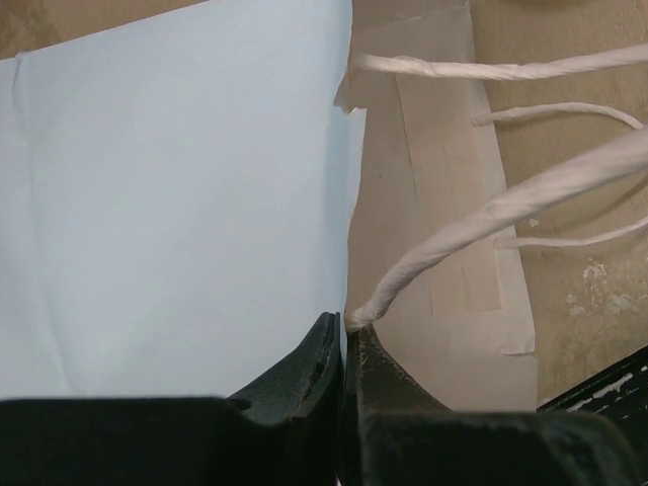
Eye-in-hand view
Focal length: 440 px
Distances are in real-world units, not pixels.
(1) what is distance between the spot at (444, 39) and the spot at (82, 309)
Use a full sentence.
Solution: Taking depth into account, the spot at (444, 39) and the spot at (82, 309) are 24.8cm apart.
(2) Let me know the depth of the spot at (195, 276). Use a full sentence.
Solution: The z-distance from the camera to the spot at (195, 276) is 20.4cm.
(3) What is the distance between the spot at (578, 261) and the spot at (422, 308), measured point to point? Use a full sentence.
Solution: Measured point to point, the spot at (578, 261) and the spot at (422, 308) are 9.8cm apart.
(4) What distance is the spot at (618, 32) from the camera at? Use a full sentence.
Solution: By my estimate, the spot at (618, 32) is 22.6cm from the camera.
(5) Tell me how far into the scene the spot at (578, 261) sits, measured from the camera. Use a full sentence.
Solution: Seen from the camera, the spot at (578, 261) lies at a depth of 24.4cm.
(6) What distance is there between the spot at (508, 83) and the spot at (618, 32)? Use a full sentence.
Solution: The vector from the spot at (508, 83) to the spot at (618, 32) has a length of 6.3cm.
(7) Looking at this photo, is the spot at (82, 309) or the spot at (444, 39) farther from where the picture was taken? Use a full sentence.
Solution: Of the spot at (82, 309) and the spot at (444, 39), the more remote from the camera is the spot at (444, 39).
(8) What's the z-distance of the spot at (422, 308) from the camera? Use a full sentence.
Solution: By my estimate, the spot at (422, 308) is 27.2cm from the camera.
